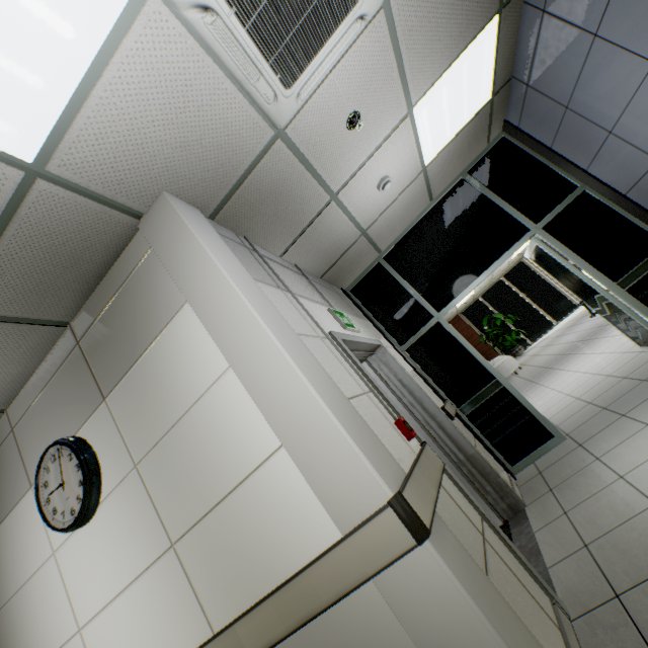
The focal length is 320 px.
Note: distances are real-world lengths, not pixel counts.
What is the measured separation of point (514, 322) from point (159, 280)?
1708 cm

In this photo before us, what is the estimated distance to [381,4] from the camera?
78.3 inches

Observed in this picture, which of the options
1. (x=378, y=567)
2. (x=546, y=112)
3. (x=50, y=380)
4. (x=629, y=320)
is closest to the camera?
(x=378, y=567)

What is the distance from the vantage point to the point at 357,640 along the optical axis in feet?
4.40

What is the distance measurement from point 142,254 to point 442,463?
235 cm

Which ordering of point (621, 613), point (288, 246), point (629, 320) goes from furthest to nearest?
point (629, 320) → point (288, 246) → point (621, 613)

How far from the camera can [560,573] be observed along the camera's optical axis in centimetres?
211

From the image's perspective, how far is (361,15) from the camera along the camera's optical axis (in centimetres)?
194

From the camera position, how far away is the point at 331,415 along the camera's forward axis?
1456 millimetres

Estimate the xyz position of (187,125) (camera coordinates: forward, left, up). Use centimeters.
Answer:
(185, 78, 113)

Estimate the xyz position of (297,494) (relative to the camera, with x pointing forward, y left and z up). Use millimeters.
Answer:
(1512, 125, -796)

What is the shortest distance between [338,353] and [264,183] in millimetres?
1428

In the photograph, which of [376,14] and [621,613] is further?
[376,14]

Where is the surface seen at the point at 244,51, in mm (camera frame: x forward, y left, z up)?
(1695, 416, 1428)

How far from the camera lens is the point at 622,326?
13.9 feet

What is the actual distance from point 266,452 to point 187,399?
1.91 feet

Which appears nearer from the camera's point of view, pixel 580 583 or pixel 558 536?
pixel 580 583

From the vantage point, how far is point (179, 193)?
6.98 feet

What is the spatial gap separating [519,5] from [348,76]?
75.1 inches

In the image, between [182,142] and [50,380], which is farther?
[50,380]

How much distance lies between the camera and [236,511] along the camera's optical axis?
5.37ft

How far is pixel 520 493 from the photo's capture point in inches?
135

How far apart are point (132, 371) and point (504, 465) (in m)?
4.14
